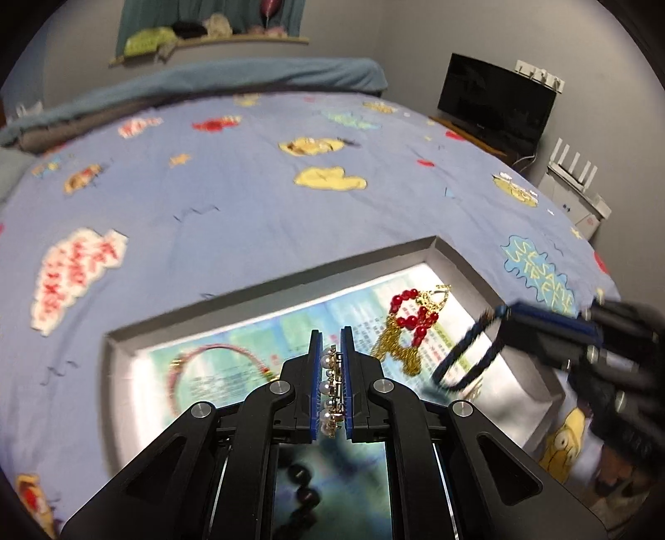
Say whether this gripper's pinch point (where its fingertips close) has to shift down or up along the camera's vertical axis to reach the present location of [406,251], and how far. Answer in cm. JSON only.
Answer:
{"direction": "up", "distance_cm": 5.6}

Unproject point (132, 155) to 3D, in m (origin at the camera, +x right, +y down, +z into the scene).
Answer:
(-0.413, -0.246, 0.364)

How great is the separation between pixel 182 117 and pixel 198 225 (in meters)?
0.562

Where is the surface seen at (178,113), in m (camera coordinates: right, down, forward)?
(-0.477, -0.498, 0.567)

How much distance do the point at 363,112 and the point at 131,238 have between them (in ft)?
2.351

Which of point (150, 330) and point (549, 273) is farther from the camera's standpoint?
point (549, 273)

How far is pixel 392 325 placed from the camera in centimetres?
19.6

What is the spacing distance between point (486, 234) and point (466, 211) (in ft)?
0.178

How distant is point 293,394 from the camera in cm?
7.8

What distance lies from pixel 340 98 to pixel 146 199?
0.818 m

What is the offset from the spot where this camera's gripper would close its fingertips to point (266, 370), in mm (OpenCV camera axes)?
(-45, 31, 31)

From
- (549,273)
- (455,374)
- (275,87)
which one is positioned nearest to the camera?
(455,374)

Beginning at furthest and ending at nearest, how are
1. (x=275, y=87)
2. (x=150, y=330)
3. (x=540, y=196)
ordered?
(x=275, y=87) → (x=540, y=196) → (x=150, y=330)

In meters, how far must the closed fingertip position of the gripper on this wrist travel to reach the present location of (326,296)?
0.078

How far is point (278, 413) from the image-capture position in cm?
7.1

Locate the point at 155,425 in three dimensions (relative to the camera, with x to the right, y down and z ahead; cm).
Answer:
(-11.9, 10.1, 11.9)

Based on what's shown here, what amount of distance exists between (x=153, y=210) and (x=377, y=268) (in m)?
0.279

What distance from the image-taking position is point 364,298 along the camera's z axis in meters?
0.211

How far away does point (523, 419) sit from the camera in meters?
0.139

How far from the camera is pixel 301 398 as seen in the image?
0.078m

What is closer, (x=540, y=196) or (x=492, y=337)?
(x=492, y=337)

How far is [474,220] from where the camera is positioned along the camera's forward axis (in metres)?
0.326

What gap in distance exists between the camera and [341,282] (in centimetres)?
20.4

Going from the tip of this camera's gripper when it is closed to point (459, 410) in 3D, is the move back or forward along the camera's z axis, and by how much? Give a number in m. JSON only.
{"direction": "back", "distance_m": 0.067}

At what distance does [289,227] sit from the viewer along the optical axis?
26.1cm

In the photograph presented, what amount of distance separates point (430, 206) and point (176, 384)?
0.353 metres

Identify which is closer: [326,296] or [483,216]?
[326,296]
